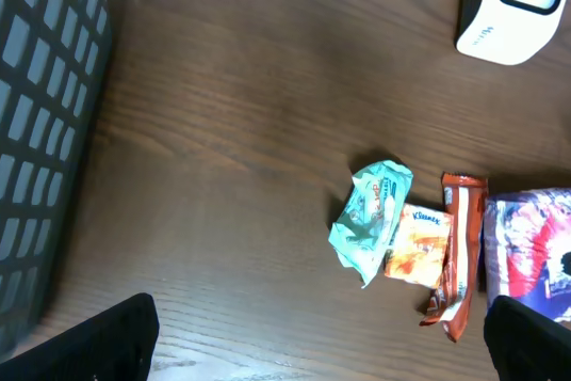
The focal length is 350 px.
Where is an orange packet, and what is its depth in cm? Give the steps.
Location: (463, 187)
Edge pixels: (444, 330), (467, 176)
Apparent size = √((467 − 444)² + (330 − 176)²) = 156 px
Physical size ≈ 15.8 cm
Depth = focal length × physical size / apparent size = 350 × 15.8 / 156 = 35.4 cm
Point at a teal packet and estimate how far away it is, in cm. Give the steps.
Location: (362, 229)
Edge pixels: (348, 266), (390, 162)
Apparent size = √((390 − 348)² + (266 − 162)²) = 112 px
Physical size ≈ 10.6 cm
Depth = focal length × physical size / apparent size = 350 × 10.6 / 112 = 33.1 cm
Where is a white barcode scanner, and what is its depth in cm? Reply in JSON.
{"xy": [506, 27], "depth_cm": 34.4}
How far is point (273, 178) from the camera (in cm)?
34.4
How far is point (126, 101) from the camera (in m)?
0.328
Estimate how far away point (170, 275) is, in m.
0.317
